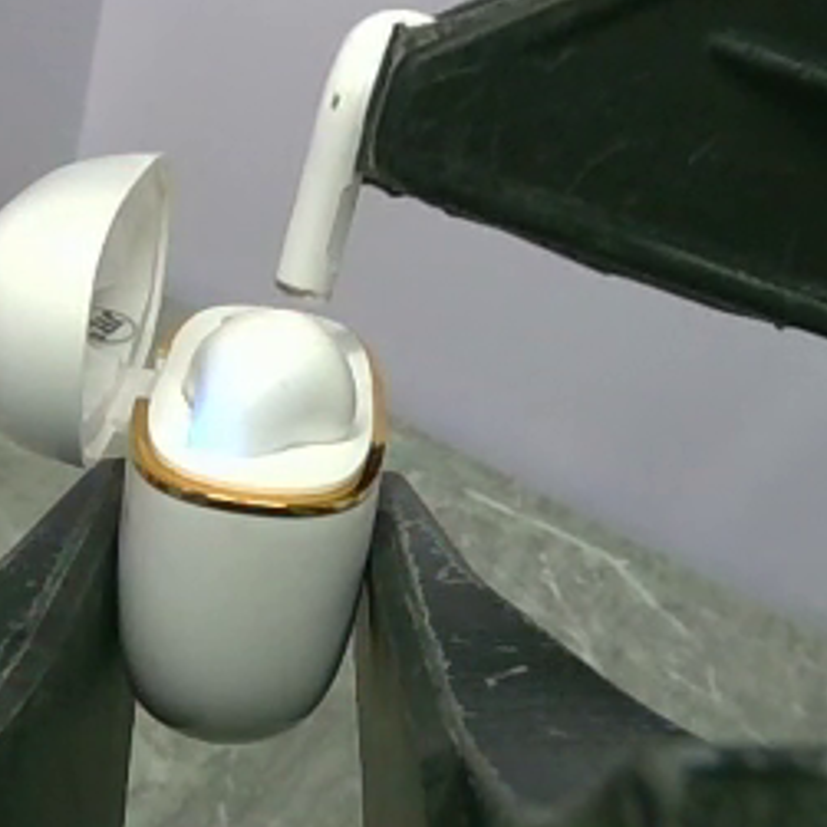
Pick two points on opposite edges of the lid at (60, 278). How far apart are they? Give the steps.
Real span ≈ 3.0 cm
Edge pixels: (34, 450), (78, 164)
Apparent span = sqrt((78 - 34)^2 + (450 - 164)^2) = 289 px
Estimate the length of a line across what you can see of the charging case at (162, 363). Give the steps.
Real span ≈ 5.8 cm
Edge pixels: (55, 171), (335, 671)
Apparent span = sqrt((335 - 55)^2 + (671 - 171)^2) = 573 px
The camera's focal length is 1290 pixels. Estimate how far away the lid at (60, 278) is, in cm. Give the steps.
Depth = focal length * real span / apparent span = 1290 * 3.0 / 289 = 13.4 cm
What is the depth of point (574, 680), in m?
0.088
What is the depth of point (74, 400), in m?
0.125
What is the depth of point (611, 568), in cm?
72.3
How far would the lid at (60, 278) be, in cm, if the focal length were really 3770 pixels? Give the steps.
Depth = focal length * real span / apparent span = 3770 * 3.0 / 289 = 39.1 cm
